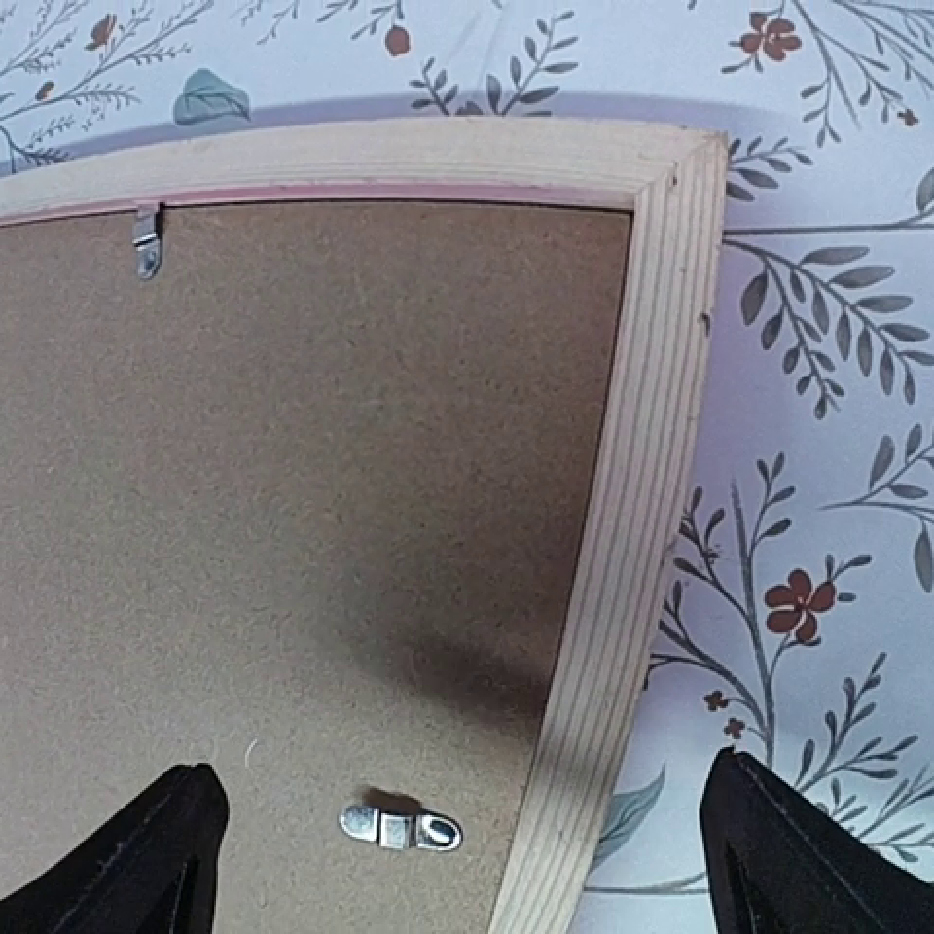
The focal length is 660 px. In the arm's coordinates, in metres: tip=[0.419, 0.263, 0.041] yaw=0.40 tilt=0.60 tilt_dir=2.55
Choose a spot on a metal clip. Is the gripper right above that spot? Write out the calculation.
Metal clip: at (397, 831)
Going straight down, the gripper lands at: (495, 761)
Gap right in the image ≈ -0.020 m
Gap up in the image ≈ -0.019 m
Image right, in the arm's axes = (cos(yaw), sin(yaw)) = (cos(0.40), sin(0.40)) = (0.921, 0.389)
Image up, in the arm's axes = (-sin(yaw), cos(yaw)) = (-0.389, 0.921)
Move = gap right * image right + gap up * image up = -0.020 * (0.921, 0.389) + (-0.019) * (-0.389, 0.921) = (-0.011, -0.025) m
New position = tip + move = (0.419, 0.263) + (-0.011, -0.025) = (0.408, 0.238) m
Length of the move = sqrt((-0.011)^2 + (-0.025)^2) = 0.027 m
Lined up (within 0.02 m)? 0.027 >= 0.02, so no
